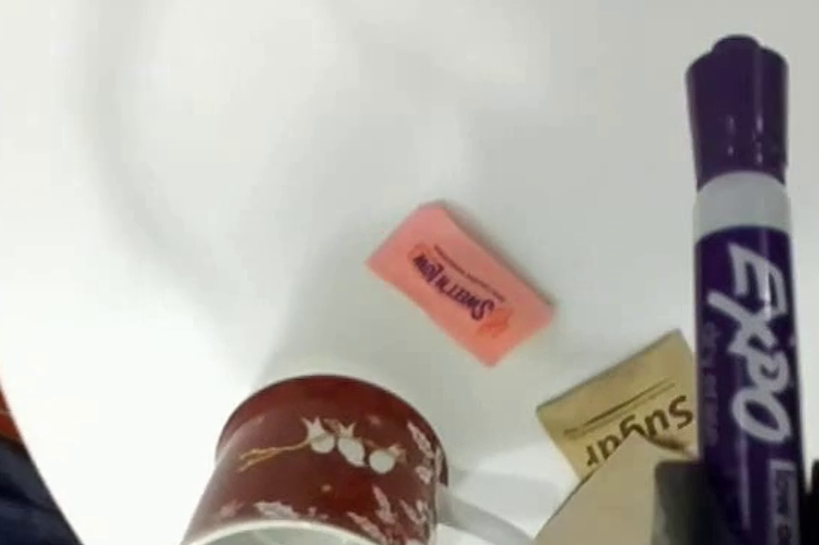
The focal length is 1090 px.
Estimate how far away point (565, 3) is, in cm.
34.1
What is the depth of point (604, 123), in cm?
36.1
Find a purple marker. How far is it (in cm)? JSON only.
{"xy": [746, 311], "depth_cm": 17.2}
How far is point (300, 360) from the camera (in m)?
0.40
